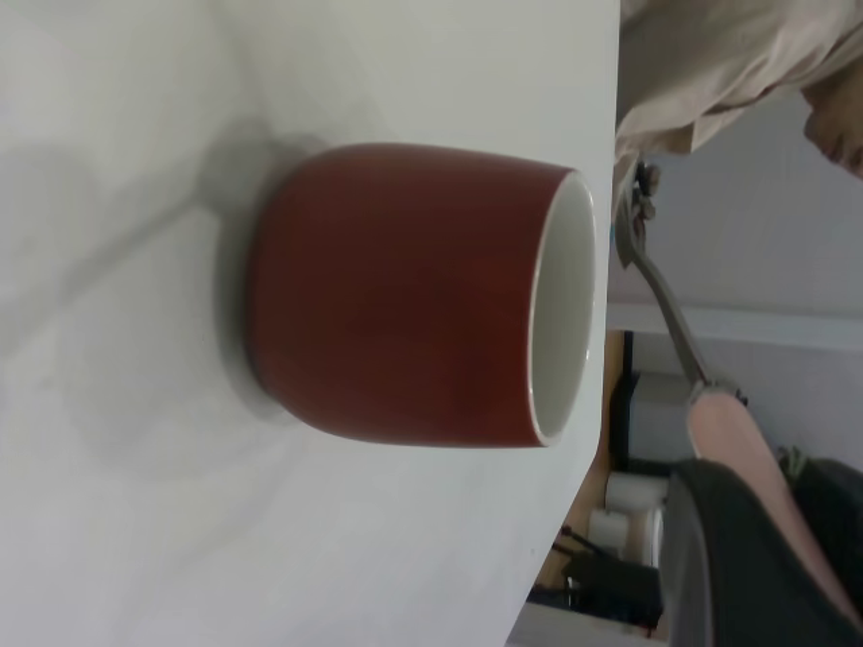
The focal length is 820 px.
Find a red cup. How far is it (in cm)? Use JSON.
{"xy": [421, 276], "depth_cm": 20.6}
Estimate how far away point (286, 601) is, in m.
0.28
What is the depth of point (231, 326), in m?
0.23
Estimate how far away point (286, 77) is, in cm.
24.7
